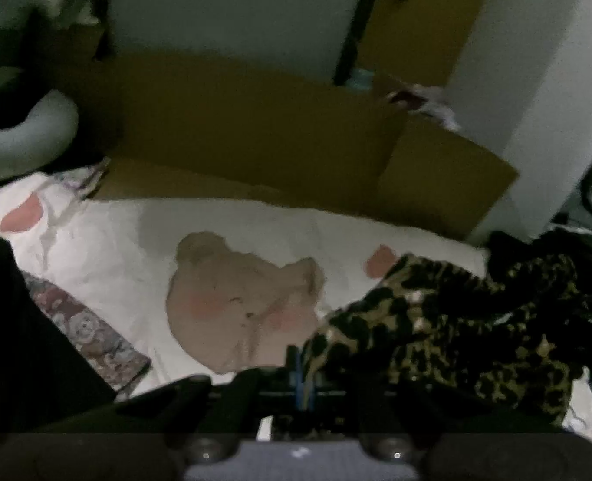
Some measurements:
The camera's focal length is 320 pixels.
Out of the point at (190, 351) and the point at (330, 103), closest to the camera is the point at (190, 351).
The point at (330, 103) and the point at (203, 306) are 363 mm apart.
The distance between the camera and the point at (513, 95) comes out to 457 mm.
